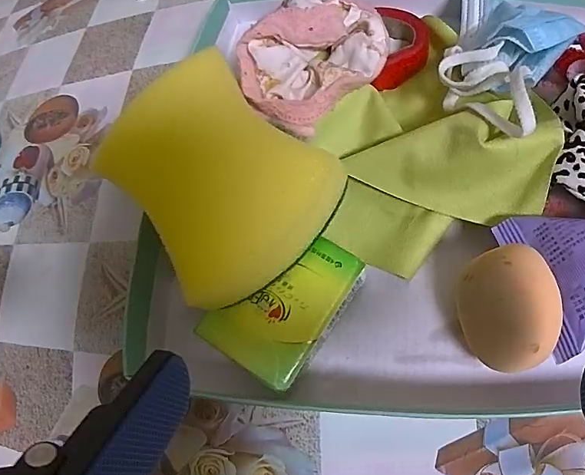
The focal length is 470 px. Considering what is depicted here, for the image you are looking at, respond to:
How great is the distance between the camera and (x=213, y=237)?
0.170m

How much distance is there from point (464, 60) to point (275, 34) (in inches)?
3.47

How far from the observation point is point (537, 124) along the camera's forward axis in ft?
0.574

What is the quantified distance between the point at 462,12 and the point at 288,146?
0.463ft

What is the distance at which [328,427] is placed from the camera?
0.190 metres

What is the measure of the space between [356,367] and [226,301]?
0.064 m

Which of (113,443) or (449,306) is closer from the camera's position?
(113,443)

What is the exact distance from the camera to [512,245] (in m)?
0.159

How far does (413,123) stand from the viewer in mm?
225

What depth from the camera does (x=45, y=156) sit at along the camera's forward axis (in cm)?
28.6

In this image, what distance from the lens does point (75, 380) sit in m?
0.223

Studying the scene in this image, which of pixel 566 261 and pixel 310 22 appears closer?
pixel 566 261

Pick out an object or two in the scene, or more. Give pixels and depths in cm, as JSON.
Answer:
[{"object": "tan egg-shaped sponge", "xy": [511, 308], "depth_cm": 15.1}, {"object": "yellow sponge", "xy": [219, 183], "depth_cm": 17.3}, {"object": "blue face mask", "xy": [525, 36], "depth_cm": 17.7}, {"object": "green cloth", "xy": [450, 166], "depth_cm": 18.8}, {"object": "green tissue pack", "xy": [287, 319], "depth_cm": 18.4}]

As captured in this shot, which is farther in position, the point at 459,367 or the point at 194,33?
the point at 194,33

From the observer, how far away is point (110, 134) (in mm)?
191

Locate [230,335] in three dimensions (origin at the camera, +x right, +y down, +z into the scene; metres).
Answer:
(-0.026, 0.040, 0.188)

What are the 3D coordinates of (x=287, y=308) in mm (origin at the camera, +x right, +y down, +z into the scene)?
(-2, 28, 186)

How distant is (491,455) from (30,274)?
0.263 meters
